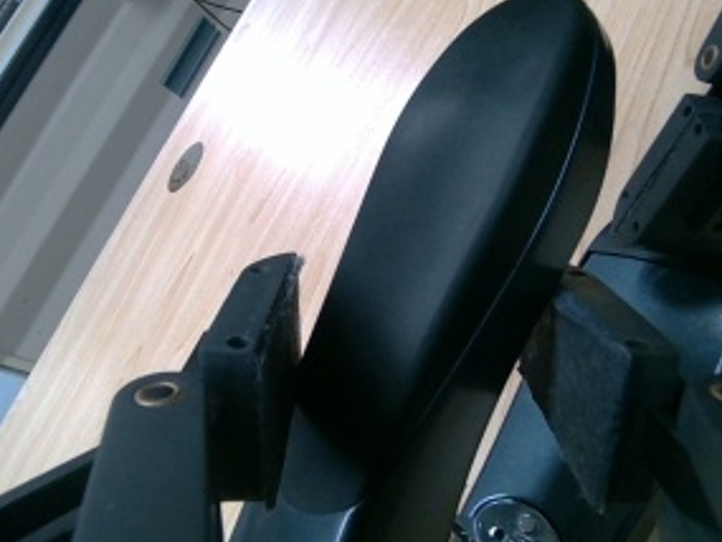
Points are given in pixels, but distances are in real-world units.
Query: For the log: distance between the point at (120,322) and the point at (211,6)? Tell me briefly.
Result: About 127 centimetres, straight-line.
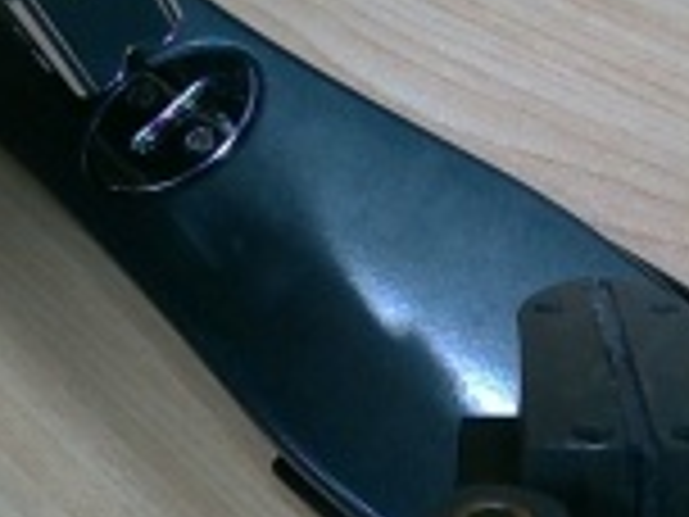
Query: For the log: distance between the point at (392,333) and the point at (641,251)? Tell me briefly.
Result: About 4 centimetres, straight-line.
